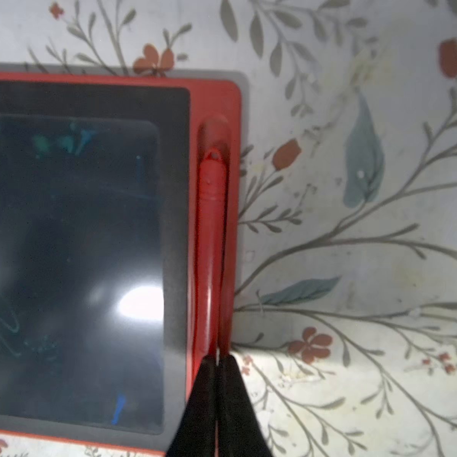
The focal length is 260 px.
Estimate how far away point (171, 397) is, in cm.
10.7
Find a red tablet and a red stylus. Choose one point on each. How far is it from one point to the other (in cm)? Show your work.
Red tablet: pixel (25, 245), depth ≈ 9.4 cm
Red stylus: pixel (211, 205), depth ≈ 8.3 cm
Gap in the image plane ≈ 7.0 cm
Depth gap = 9.4 − 8.3 = 1.1 cm
Total distance = √(gap in the image plane² + depth gap²) = √(7.0² + 1.1²) = 7.1 cm
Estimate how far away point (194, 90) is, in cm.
7.7
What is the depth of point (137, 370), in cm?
10.5
